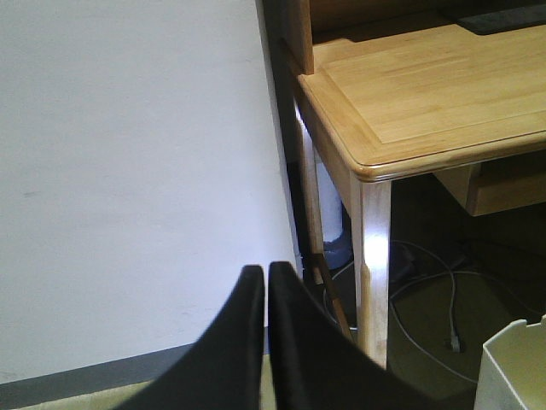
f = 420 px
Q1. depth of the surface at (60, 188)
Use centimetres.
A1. Close to 76.8 centimetres.

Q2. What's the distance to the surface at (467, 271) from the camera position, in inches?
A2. Looks like 51.2 inches.

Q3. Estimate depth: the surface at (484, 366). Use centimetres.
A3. Maybe 58.8 centimetres.

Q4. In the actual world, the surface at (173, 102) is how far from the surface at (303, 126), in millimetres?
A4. Roughly 362 millimetres in a straight line.

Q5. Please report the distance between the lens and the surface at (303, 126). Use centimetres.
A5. About 98.2 centimetres from the camera.

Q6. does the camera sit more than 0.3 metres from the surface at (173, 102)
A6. Yes

